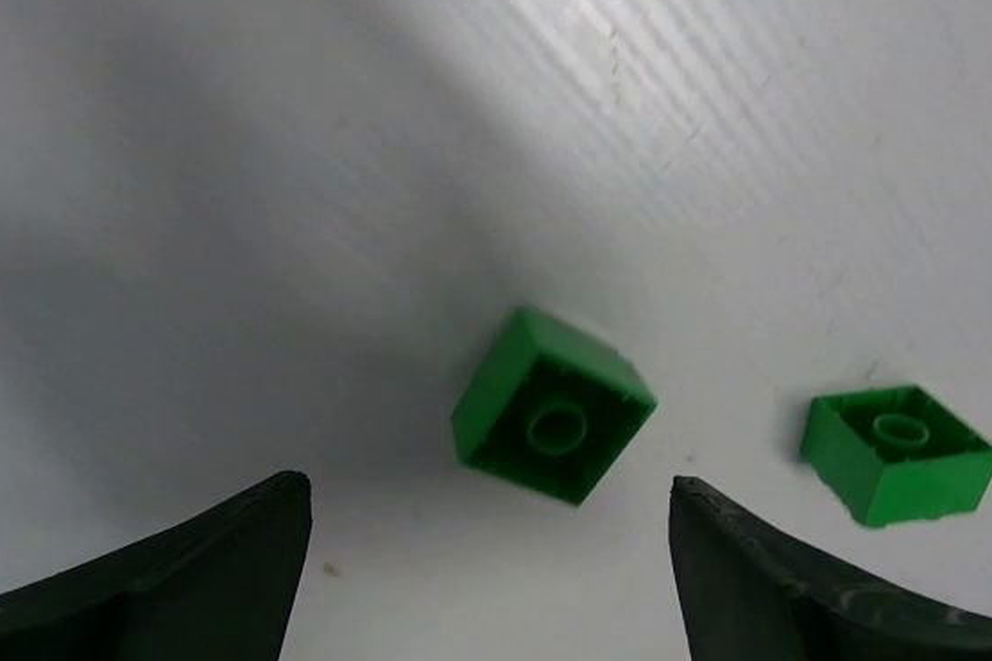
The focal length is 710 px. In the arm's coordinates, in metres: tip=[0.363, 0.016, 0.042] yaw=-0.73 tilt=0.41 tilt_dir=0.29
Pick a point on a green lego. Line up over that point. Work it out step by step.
Green lego: pixel (550, 409)
Spot straight below the gripper: (482, 478)
Gap right in the picture ≈ 0.015 m
Gap up in the picture ≈ 0.015 m
Picture right, in the arm's axes = (cos(yaw), sin(yaw)) = (cos(-0.73), sin(-0.73)) = (0.745, -0.667)
Picture up, in the arm's axes = (-sin(yaw), cos(yaw)) = (0.667, 0.745)
Move = gap right × picture right + gap up × picture up = 0.015 × (0.745, -0.667) + 0.015 × (0.667, 0.745) = (0.021, 0.001) m
New position = tip + move = (0.363, 0.016) + (0.021, 0.001) = (0.384, 0.017) m
Distance to move = √(0.021² + 0.001²) = 0.021 m
Lined up before the move (within 0.02 m)? 0.021 ≥ 0.02, so no
